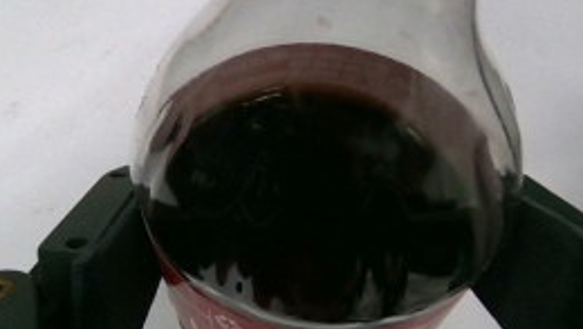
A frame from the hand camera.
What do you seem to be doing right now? I seem to be gripping or about to grip a bottle of dark liquid.
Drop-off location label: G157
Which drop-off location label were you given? G157
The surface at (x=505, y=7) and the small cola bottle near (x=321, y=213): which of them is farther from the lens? The surface at (x=505, y=7)
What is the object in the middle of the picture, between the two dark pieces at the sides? It is a clear bottle with a dark brown liquid in it and a red label.
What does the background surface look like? A plain white surface
